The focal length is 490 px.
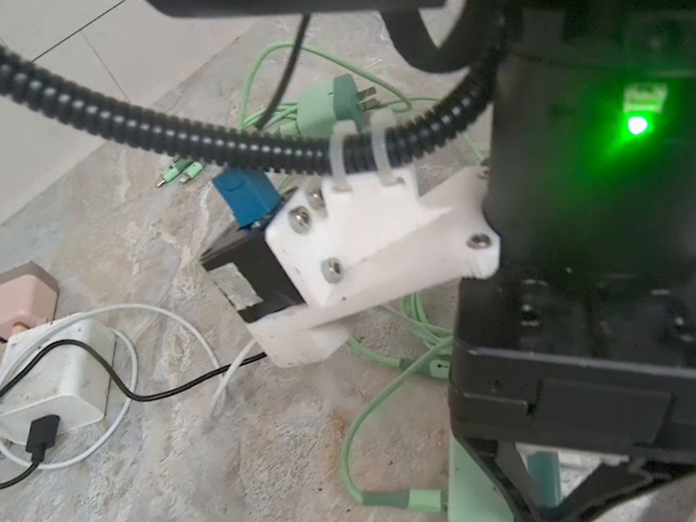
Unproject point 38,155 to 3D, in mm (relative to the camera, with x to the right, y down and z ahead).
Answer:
(-291, -91, 514)

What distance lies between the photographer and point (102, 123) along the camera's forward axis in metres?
0.12

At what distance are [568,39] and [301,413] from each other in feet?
0.72

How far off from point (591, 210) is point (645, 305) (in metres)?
0.03

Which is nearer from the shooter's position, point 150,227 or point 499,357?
point 499,357

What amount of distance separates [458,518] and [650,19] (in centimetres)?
16.2

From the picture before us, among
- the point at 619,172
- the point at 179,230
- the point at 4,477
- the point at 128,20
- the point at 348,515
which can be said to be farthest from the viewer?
the point at 128,20

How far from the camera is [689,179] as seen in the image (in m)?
0.09

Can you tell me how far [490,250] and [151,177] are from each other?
0.40m

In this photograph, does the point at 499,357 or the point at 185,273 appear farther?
the point at 185,273

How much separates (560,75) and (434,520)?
0.601ft

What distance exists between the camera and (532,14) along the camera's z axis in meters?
0.09

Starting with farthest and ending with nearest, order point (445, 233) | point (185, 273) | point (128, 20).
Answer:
point (128, 20) > point (185, 273) > point (445, 233)

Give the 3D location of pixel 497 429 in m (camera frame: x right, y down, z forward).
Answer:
(0.037, 0.039, 0.112)

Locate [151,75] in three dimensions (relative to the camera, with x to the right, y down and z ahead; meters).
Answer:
(-0.203, -0.180, 0.564)

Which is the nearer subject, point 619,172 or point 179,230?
point 619,172

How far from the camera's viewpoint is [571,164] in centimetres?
9.8

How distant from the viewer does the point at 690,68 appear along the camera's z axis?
0.08 m

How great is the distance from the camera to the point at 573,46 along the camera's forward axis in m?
0.09

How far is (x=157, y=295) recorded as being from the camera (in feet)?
1.17

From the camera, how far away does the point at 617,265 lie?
104mm

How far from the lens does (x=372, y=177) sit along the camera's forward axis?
0.451ft

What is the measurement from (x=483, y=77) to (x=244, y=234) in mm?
76
